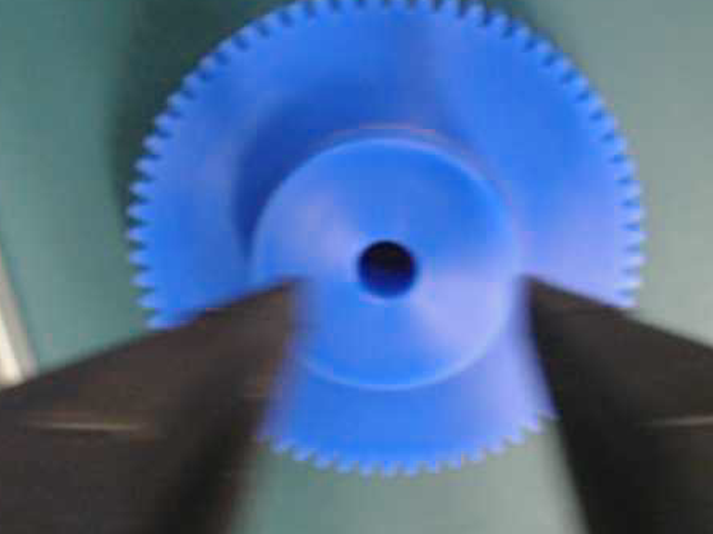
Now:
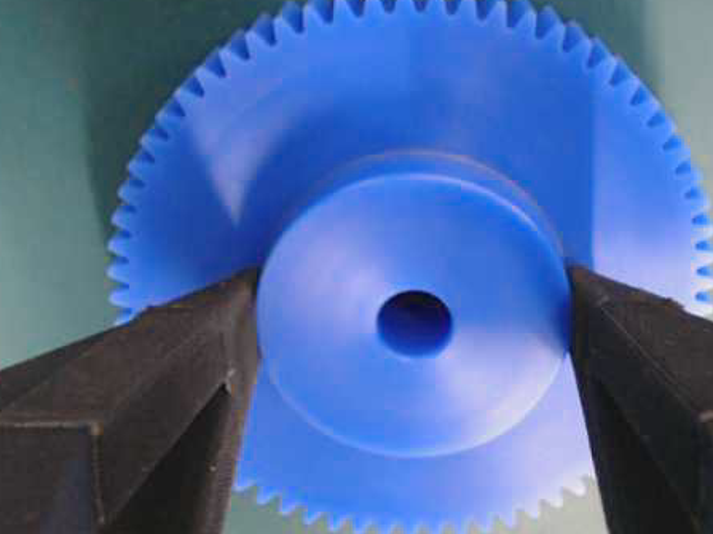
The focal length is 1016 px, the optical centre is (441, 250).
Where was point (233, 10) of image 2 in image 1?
[228, 25]
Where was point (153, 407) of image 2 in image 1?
on the gripper
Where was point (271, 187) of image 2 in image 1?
[264, 157]
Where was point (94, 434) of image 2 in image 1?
on the gripper
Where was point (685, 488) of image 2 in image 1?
on the gripper
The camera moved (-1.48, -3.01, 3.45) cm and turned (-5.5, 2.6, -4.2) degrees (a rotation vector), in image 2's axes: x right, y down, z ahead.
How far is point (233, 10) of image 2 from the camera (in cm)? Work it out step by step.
Match in image 1: (228, 25)
Lens distortion: small
With the camera's turn undone = (228, 25) rotated by (5.5, -2.6, 4.2) degrees = (194, -100)
Parallax in y = -100 - 10 = -110 px
Pixels from centre = -100 - 250 = -350 px
Depth = (focal length × move down - pixels from centre × move ahead) / parallax = (1016 × (-3.01) - (-350) × 3.45) / (-110) = (-3058.16 - (-1207.5)) / (-110) = -1850.66 / (-110) = 16.8 cm
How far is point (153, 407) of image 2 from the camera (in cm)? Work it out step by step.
Match in image 1: it moves with the camera, so can't triangulate
Depth by eye ≈ 11.5 cm
